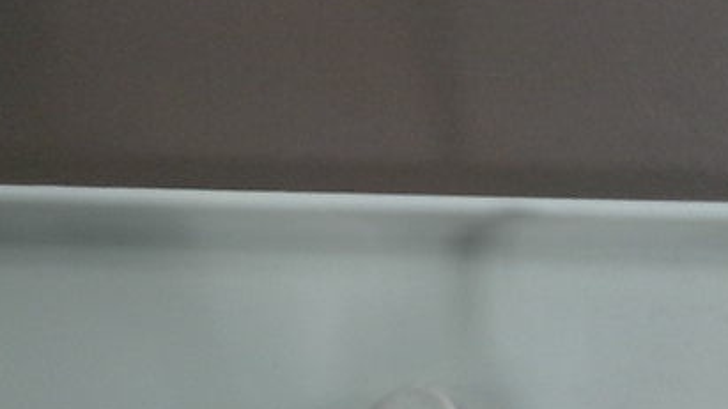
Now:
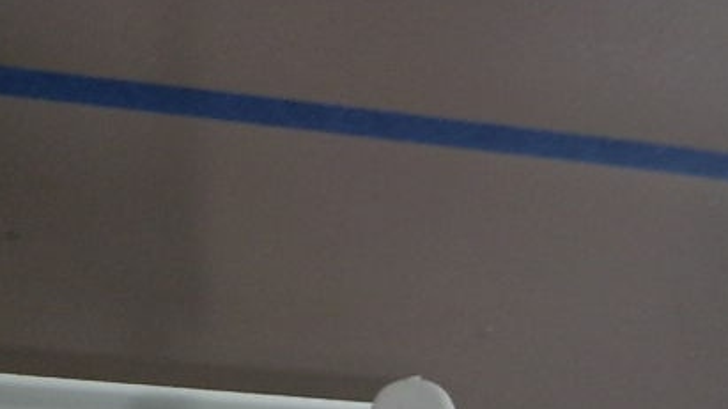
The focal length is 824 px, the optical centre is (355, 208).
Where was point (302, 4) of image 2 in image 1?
out of view
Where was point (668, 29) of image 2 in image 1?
out of view
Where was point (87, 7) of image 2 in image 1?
out of view
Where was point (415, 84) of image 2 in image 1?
out of view
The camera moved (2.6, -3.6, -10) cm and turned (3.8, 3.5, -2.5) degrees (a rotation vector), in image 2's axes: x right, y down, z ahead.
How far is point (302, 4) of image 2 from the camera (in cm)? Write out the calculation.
Same point in image 1: out of view, so can't triangulate
Depth by eye: about 27.3 cm
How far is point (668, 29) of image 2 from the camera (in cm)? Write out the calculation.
Same point in image 1: out of view, so can't triangulate
Depth by eye: about 28.2 cm
